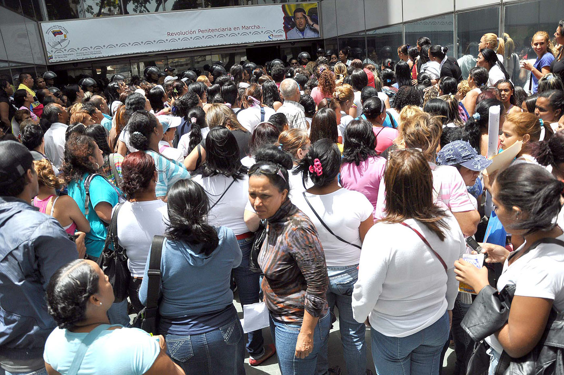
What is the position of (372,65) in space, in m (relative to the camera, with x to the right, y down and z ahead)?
(1.65, -2.21, 7.44)

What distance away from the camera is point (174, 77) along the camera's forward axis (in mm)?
9531

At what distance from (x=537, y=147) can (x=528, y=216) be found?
4.25 ft

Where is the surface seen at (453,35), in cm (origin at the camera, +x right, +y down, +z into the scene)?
(395, -349, 941)

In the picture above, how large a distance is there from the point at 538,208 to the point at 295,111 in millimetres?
3571

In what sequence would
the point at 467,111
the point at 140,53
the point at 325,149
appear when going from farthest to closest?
1. the point at 140,53
2. the point at 467,111
3. the point at 325,149

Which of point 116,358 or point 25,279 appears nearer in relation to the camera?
point 116,358

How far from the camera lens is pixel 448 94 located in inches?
165

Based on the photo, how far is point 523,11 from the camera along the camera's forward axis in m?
7.36

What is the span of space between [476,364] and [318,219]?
1039mm

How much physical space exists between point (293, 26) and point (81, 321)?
686 inches

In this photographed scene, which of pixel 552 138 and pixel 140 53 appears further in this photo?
pixel 140 53

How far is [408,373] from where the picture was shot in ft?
6.91

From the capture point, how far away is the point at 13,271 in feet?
6.00

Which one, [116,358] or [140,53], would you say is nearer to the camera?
[116,358]

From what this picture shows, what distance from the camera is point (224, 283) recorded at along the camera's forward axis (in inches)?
86.7

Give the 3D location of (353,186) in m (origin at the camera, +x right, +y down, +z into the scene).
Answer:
(0.52, -0.01, 2.94)

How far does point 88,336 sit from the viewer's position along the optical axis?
1554mm

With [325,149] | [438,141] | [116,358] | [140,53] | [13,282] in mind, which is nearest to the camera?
[116,358]

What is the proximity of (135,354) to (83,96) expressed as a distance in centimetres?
745

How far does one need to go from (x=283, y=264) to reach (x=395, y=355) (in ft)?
2.36

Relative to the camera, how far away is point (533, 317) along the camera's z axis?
1460 mm

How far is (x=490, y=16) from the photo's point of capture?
8117mm
